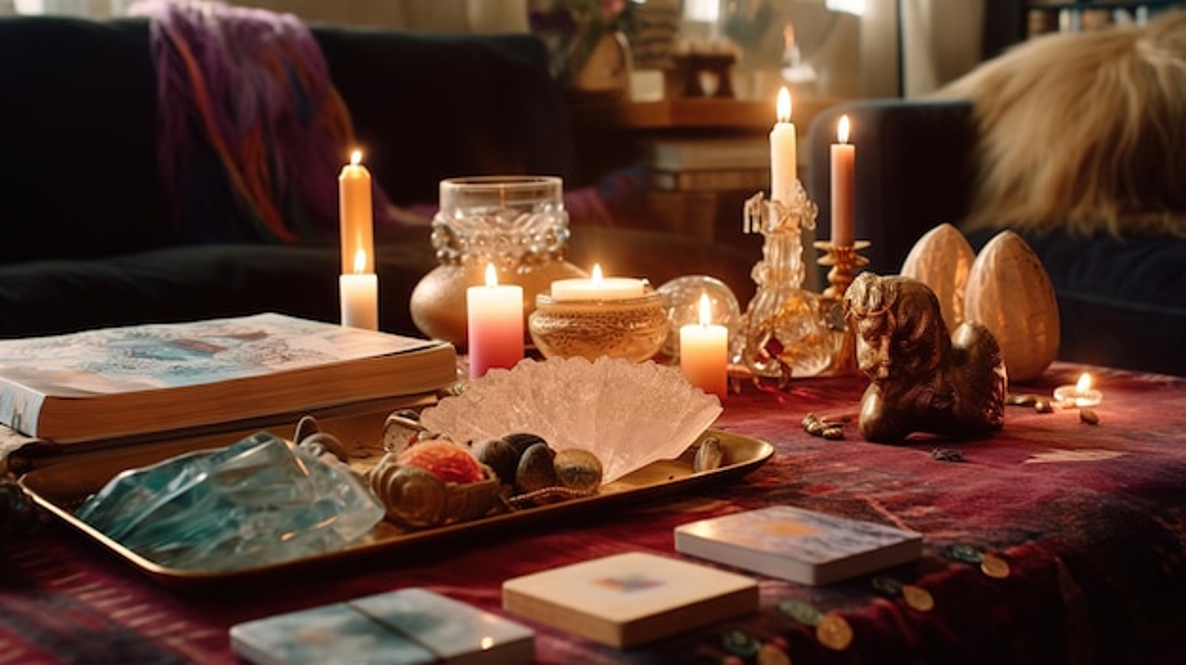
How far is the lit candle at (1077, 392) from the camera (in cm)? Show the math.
Edge pixels: (1053, 394), (1101, 394)
Physical span ≈ 3.7 cm
Span in the image = 1101 - 1053 = 48 px
Focal length ≈ 1500 px
Distance = focal length × physical span / span in the image = 1500 × 3.7 / 48 = 115.6 cm
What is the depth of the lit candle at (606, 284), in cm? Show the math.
Edge pixels: (550, 287), (648, 283)
Physical span ≈ 8.0 cm
Span in the image = √((648 - 550)² + (287 - 283)²) = 98 px
Distance = focal length × physical span / span in the image = 1500 × 8.0 / 98 = 122.4 cm
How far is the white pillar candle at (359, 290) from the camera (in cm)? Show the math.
Edge pixels: (358, 249), (359, 329)
Physical span ≈ 6.9 cm
Span in the image = √((359 - 358)² + (329 - 249)²) = 80 px
Distance = focal length × physical span / span in the image = 1500 × 6.9 / 80 = 129.4 cm
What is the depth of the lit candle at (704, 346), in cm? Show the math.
Edge pixels: (706, 293), (704, 392)
Physical span ≈ 7.8 cm
Span in the image = √((706 - 704)² + (392 - 293)²) = 99 px
Distance = focal length × physical span / span in the image = 1500 × 7.8 / 99 = 118.2 cm
